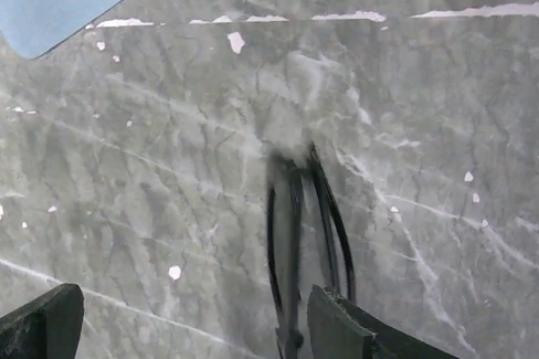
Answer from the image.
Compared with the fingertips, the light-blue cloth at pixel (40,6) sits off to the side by 0.07 metres left.
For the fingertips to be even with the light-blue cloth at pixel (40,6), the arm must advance 0.13 metres.
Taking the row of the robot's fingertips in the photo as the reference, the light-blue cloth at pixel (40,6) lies above it.
